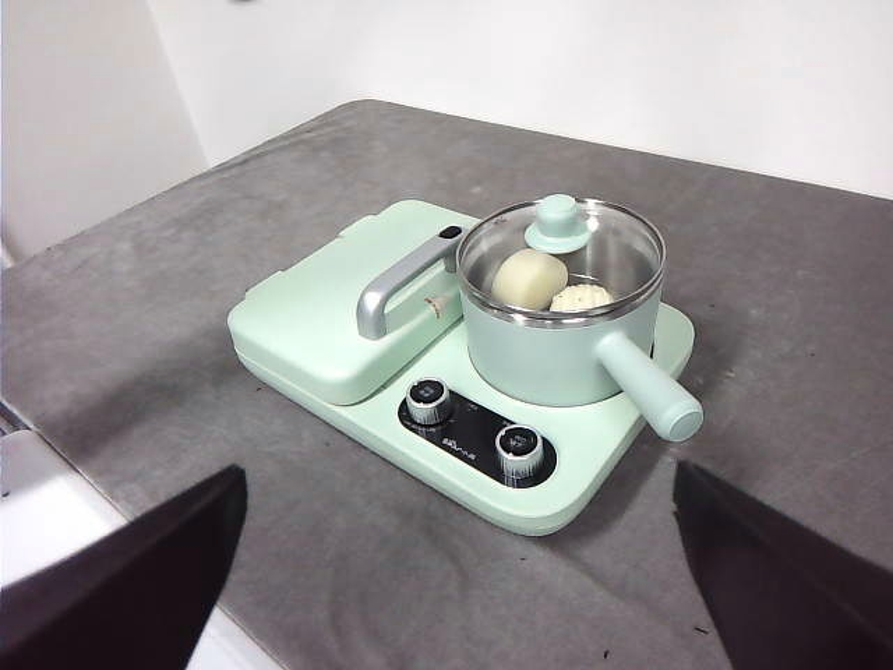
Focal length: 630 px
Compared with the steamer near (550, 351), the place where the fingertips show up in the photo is lower.
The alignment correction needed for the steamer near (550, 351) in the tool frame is 0.065 m to the right and 0.099 m down.
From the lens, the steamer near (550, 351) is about 0.440 m away.
